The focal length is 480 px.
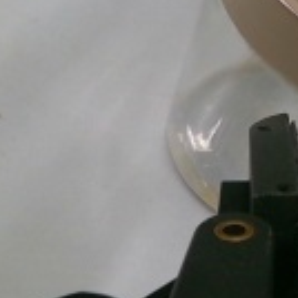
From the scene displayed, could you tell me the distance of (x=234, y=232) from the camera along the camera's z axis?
75 millimetres

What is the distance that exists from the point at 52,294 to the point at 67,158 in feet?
0.154

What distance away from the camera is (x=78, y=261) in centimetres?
16.0

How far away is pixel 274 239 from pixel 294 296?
0.011 meters

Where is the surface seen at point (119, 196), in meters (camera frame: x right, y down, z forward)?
(-0.009, 0.017, 0.173)

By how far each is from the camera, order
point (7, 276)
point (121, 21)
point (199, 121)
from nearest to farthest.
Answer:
1. point (7, 276)
2. point (199, 121)
3. point (121, 21)

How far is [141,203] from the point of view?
173mm

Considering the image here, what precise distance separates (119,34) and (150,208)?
0.080 metres

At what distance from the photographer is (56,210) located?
16.8cm

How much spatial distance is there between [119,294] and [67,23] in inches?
4.48

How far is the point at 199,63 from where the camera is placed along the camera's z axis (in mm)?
210

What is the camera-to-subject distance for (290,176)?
0.267ft

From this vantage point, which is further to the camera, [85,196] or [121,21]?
[121,21]

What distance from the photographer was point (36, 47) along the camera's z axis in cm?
20.1

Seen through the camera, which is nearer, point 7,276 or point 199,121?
point 7,276

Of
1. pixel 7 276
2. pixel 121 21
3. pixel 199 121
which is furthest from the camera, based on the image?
pixel 121 21

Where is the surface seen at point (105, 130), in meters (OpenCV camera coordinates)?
(-0.015, -0.007, 0.186)

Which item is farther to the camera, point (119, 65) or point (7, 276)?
point (119, 65)

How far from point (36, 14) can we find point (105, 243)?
0.102 meters

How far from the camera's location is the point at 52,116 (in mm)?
186

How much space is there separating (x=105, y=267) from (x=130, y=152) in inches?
1.73

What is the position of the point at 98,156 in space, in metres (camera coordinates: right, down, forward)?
(-0.017, 0.003, 0.180)

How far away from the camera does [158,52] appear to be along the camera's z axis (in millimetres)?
210
